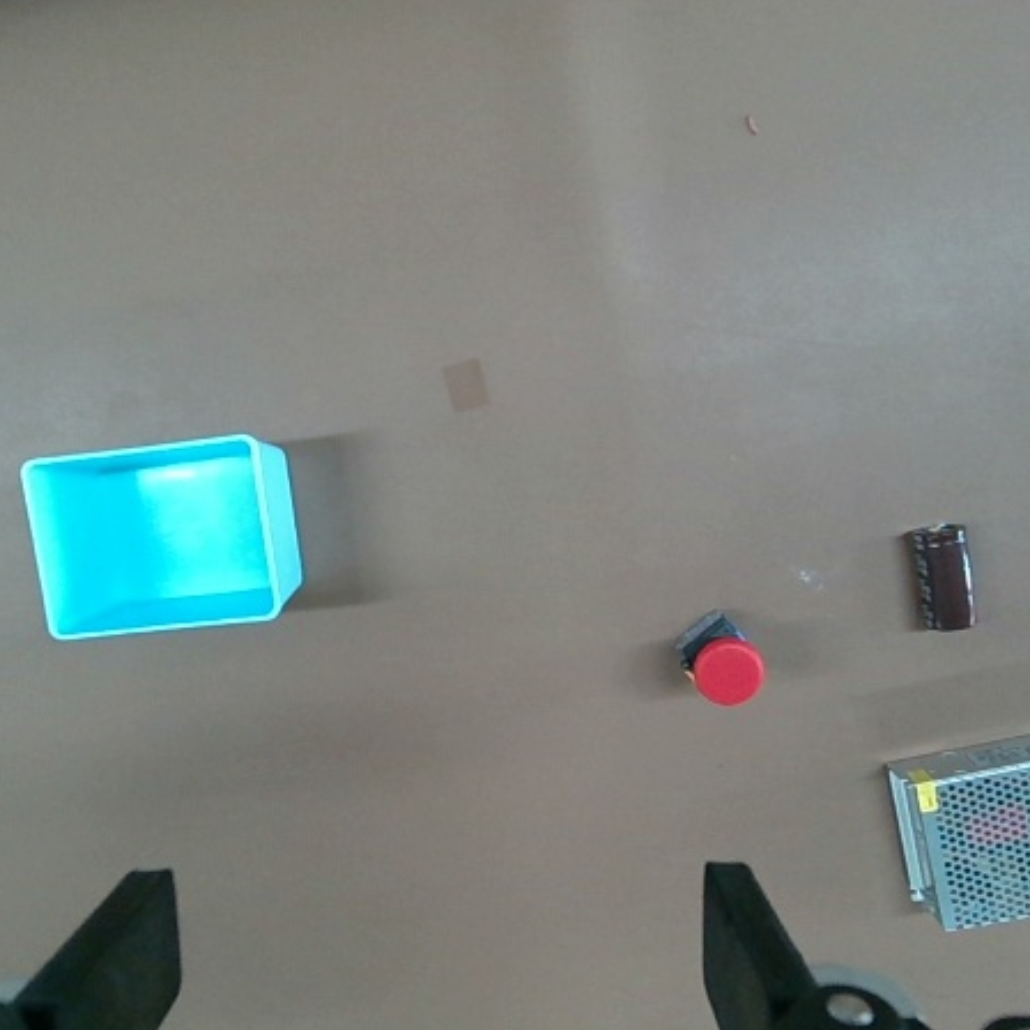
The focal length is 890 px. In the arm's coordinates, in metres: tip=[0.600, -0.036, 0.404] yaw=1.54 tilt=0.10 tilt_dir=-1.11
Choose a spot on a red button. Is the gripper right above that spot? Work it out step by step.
Red button: pixel (732, 665)
Spot straight below the gripper: (544, 559)
Error right in the picture ~ 0.108 m
Error up in the picture ~ -0.050 m
Picture right, in the arm's axes = (cos(yaw), sin(yaw)) = (cos(1.54), sin(1.54)) = (0.031, 1.000)
Picture up, in the arm's axes = (-sin(yaw), cos(yaw)) = (-1.000, 0.031)
Move = error right * picture right + error up * picture up = 0.108 * (0.031, 1.000) + (-0.050) * (-1.000, 0.031) = (0.053, 0.106) m
New position = tip + move = (0.600, -0.036) + (0.053, 0.106) = (0.653, 0.070) m
Distance to move = sqrt(0.053**2 + 0.106**2) = 0.119 m
Lined up (within 0.02 m)? 0.119 >= 0.02, so no
